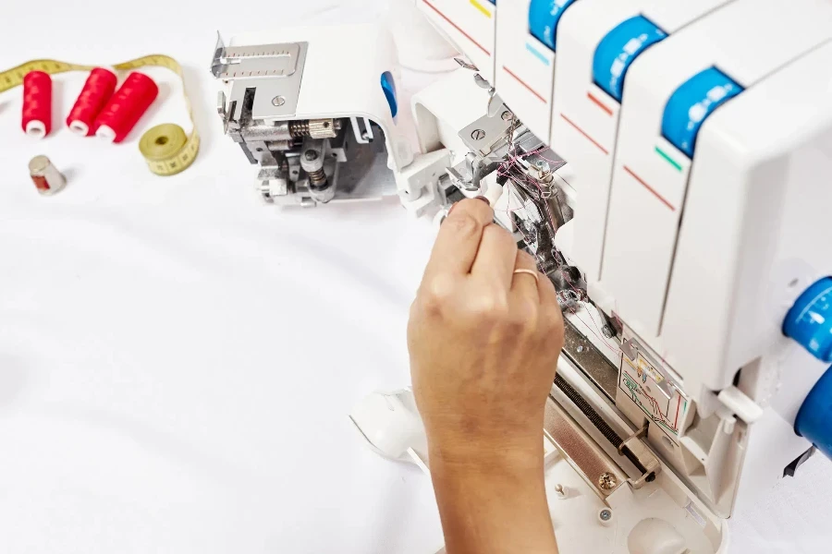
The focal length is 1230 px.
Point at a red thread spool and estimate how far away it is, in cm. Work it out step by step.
Location: (126, 107)
Opposite edges: (102, 138), (150, 78)
Apparent span = sqrt((150 - 102)**2 + (138 - 78)**2) = 77 px
Physical span ~ 5.0 cm
Depth = focal length * physical span / apparent span = 1230 * 5.0 / 77 = 79.9 cm
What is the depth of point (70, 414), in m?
0.678
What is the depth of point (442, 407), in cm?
46.0
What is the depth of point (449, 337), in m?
0.444
